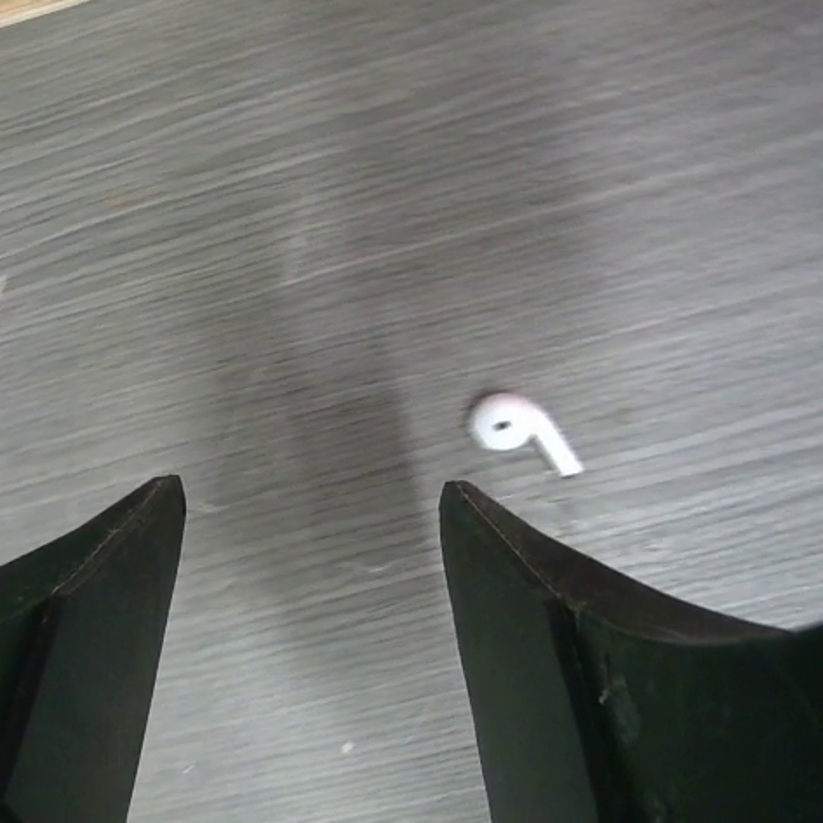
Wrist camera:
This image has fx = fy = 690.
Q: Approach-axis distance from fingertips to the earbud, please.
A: The earbud is 3.8 centimetres ahead.
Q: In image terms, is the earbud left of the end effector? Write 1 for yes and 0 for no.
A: 0
